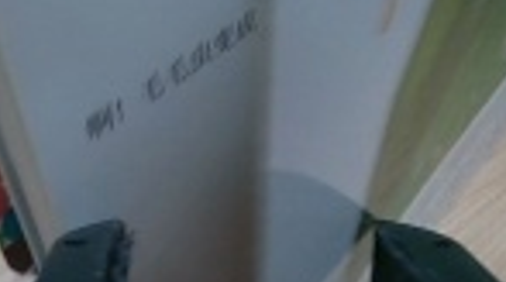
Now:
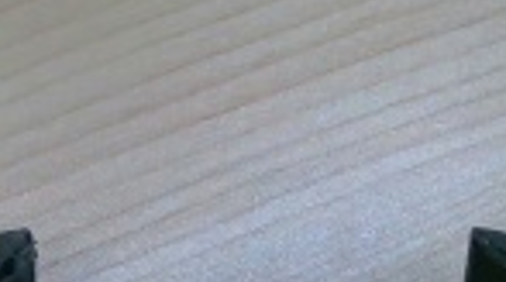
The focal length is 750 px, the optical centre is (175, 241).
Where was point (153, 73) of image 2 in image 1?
out of view
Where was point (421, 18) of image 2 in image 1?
out of view
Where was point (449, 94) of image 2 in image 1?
out of view
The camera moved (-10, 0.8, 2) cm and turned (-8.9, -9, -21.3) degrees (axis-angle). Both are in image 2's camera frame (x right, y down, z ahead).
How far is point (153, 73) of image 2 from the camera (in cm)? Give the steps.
Same point in image 1: out of view, so can't triangulate
Estimated depth: about 13.6 cm
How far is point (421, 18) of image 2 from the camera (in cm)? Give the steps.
Same point in image 1: out of view, so can't triangulate
Estimated depth: about 14.3 cm
